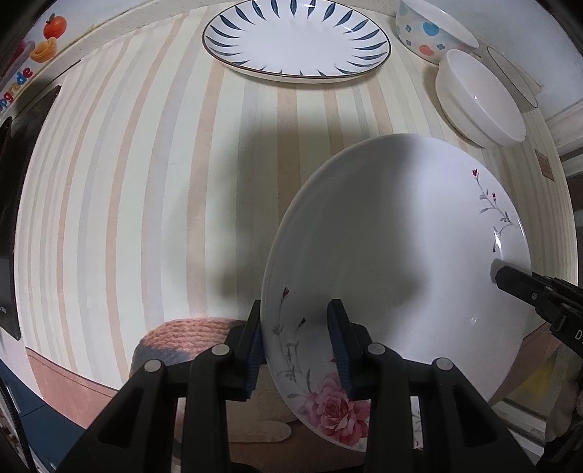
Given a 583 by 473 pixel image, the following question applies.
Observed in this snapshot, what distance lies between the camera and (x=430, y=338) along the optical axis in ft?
0.447

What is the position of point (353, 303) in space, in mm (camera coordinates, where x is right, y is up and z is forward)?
(39, -42, 136)

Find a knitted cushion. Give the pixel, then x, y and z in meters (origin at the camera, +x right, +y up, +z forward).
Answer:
(181, 336), at (-0.074, -0.066, 0.131)

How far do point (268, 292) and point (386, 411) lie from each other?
7.1cm

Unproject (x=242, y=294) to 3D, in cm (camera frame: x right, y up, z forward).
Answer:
(-3.1, -3.6, 14.0)

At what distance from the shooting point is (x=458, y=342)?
0.132 m

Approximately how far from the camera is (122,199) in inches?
5.64

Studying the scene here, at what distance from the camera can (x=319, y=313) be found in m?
0.122

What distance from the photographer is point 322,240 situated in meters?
0.120

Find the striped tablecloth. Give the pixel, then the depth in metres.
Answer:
(144, 178), 0.147 metres

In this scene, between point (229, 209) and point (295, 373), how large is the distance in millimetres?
107

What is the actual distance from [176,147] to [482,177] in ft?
0.758

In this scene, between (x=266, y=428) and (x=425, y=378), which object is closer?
(x=425, y=378)

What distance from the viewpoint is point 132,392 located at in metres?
0.048

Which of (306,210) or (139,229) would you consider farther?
(139,229)

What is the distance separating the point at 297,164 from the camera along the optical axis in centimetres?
15.5

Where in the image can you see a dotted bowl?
(429, 29)

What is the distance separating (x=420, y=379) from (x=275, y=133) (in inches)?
6.64

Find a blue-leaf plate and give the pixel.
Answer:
[294,40]

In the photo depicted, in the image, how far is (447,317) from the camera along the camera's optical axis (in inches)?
5.49
